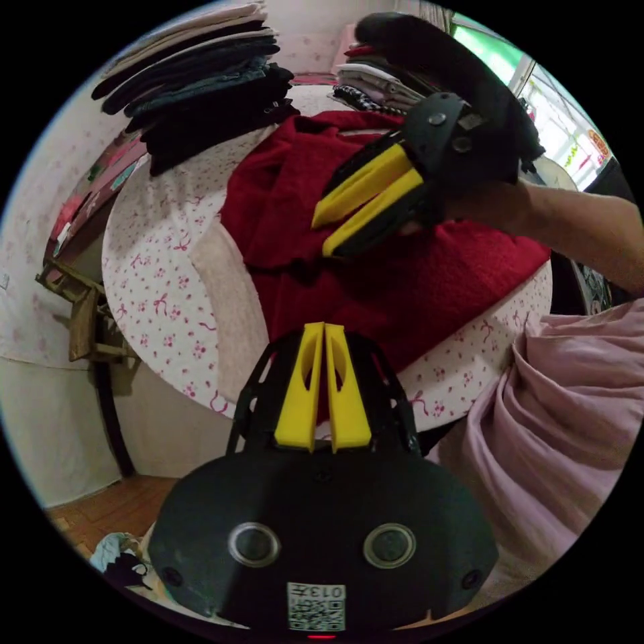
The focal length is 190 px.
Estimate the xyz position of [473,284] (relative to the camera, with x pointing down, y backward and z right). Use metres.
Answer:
(-0.062, -0.217, 0.216)

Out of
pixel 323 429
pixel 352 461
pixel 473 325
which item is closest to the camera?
pixel 352 461

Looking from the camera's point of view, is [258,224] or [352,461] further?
[258,224]

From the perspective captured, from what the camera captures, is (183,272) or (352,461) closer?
(352,461)

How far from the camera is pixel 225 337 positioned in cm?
21.0

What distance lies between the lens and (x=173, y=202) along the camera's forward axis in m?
0.258

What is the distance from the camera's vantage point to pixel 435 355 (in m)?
0.224

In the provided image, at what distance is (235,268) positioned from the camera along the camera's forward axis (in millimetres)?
223

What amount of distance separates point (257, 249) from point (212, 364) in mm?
153

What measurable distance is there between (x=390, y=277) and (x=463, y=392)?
193 mm

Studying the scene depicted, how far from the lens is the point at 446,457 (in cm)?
20.5

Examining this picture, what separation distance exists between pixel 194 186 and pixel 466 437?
0.658 meters

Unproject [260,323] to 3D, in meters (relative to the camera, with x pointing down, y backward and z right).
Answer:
(-0.005, -0.213, -0.074)

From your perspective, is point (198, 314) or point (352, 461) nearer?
point (352, 461)

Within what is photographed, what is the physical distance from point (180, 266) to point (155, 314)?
82 mm

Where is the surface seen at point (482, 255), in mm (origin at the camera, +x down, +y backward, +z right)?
(-118, -232, 262)

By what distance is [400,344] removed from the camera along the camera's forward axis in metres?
0.205

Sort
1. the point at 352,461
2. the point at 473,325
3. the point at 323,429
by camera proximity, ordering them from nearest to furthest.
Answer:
the point at 352,461 < the point at 323,429 < the point at 473,325

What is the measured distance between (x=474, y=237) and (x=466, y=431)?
0.309 metres

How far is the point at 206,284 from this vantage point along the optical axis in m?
0.222

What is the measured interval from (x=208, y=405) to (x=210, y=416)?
16mm

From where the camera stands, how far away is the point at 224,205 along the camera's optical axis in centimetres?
22.8

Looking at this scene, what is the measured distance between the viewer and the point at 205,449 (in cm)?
19.3
